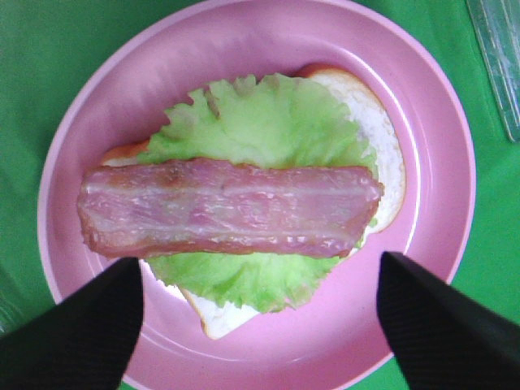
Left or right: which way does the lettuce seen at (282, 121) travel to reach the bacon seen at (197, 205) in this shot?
left
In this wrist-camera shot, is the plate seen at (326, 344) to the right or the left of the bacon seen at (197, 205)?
right
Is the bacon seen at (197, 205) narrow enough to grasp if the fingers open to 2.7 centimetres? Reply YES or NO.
NO
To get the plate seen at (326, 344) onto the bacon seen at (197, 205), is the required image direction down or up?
up
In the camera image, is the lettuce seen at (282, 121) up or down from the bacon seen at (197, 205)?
up
